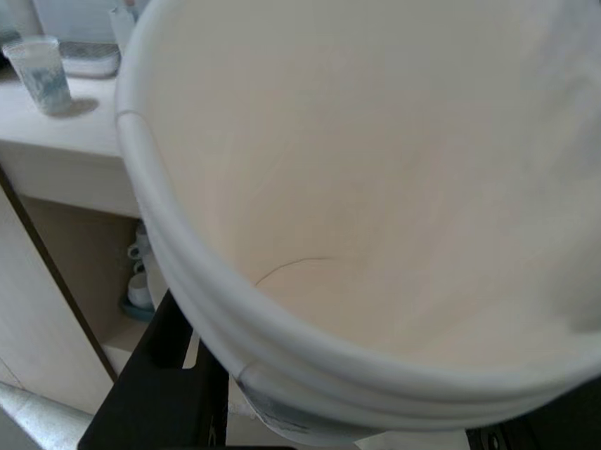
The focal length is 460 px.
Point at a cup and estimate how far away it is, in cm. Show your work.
Pixel: (31, 53)
Edges: (28, 37), (46, 113)
Span in pixels = √((46 − 28)² + (113 − 37)²) = 78 px
Real span ≈ 11.2 cm
Distance = focal length × real span ÷ span in pixels = 460 × 11.2 ÷ 78 = 66.1 cm
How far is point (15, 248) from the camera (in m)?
0.81
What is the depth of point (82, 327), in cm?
93.1
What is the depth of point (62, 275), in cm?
85.2
